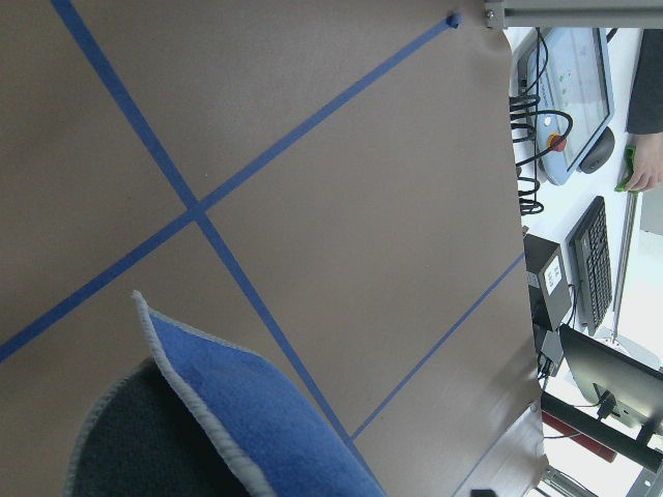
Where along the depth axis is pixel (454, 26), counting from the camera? 0.489 metres.
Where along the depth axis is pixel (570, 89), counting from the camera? 0.837 metres.
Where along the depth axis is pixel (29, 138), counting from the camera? 0.291 metres.
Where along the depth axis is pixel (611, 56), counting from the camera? 0.932 metres.
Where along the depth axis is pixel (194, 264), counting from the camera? 0.392 metres.
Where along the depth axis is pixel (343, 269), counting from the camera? 0.507 metres.
